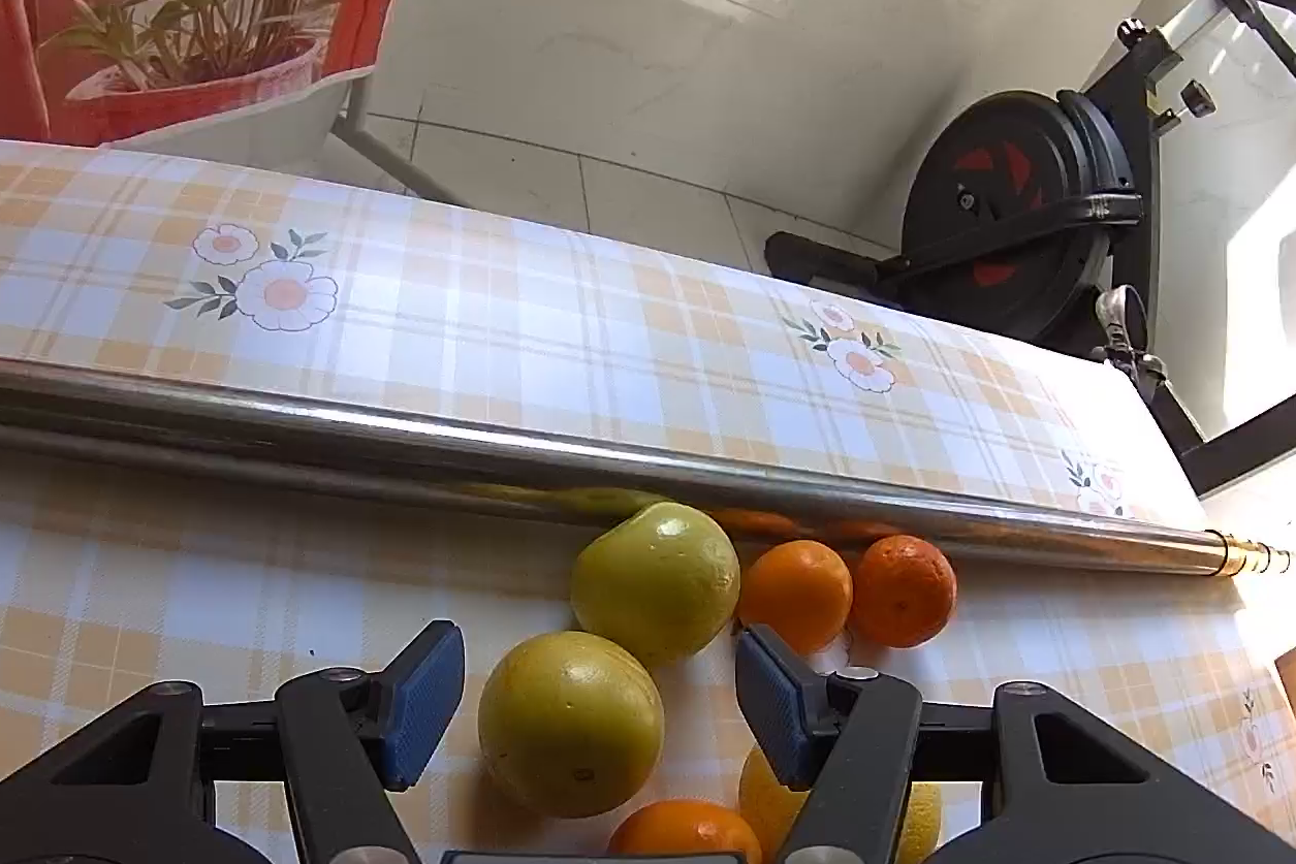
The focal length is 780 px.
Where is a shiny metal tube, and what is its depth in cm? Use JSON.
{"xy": [22, 404], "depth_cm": 18.2}
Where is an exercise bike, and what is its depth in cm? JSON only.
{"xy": [1032, 217], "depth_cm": 99.5}
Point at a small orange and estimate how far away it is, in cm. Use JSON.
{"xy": [796, 589], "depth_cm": 23.1}
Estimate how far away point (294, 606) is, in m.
0.203
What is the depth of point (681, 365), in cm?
32.3
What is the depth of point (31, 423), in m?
0.184
